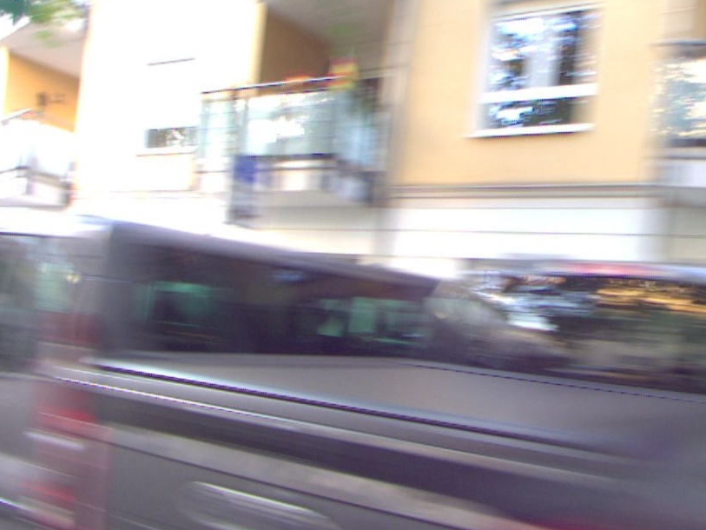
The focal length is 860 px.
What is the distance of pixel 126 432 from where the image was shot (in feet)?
8.40

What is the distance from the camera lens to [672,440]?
198cm

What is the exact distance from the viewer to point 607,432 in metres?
1.83

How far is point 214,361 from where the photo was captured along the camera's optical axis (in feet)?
9.92

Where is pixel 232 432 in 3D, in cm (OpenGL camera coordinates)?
(-29, -40, -216)

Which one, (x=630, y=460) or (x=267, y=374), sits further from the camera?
(x=267, y=374)

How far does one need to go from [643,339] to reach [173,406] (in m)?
1.91

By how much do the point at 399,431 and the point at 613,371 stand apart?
208cm

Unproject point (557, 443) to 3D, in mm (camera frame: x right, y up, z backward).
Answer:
(419, -351, -1693)

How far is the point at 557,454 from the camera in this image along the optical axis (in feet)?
5.56

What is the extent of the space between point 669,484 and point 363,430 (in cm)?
69

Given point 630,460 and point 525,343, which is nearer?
point 630,460

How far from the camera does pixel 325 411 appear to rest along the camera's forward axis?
7.13 feet

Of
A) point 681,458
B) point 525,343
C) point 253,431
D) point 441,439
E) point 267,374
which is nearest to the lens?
point 441,439

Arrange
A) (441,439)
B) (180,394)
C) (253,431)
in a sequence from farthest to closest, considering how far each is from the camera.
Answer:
(180,394)
(253,431)
(441,439)

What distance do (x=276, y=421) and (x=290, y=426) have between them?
0.06 m

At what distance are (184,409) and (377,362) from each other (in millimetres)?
1430

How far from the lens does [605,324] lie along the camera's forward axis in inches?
156

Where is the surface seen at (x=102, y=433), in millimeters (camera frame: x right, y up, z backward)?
(-732, -489, -2644)

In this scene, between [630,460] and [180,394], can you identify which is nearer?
[630,460]

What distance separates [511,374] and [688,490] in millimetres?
1814

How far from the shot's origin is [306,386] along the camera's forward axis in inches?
98.0

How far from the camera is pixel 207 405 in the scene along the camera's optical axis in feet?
7.29
